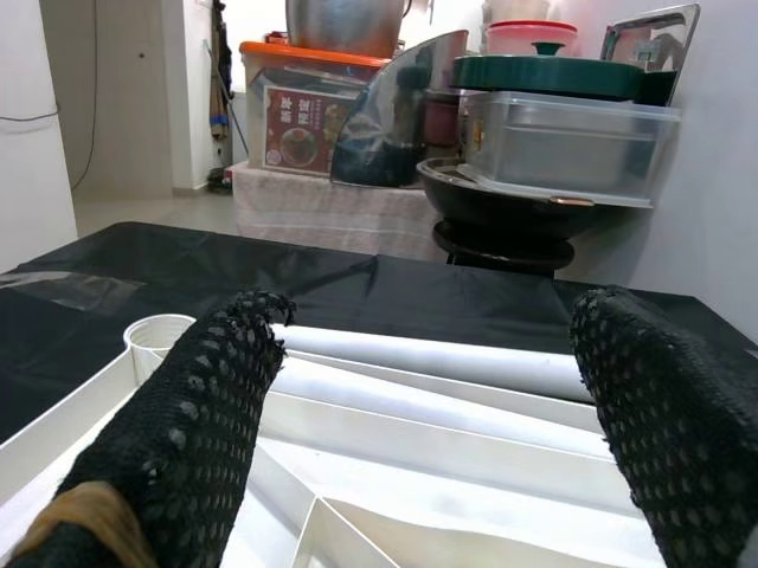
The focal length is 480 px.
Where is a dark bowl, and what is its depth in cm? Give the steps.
Location: (458, 198)
Edges: (422, 180), (583, 231)
Apparent span = √((583 - 422)² + (231 - 180)²) = 169 px
Physical span ≈ 29.1 cm
Distance = focal length × physical span / apparent span = 480 × 29.1 / 169 = 82.7 cm
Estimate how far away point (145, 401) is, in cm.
6.2
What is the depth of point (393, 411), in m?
0.298
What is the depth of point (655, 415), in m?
0.072
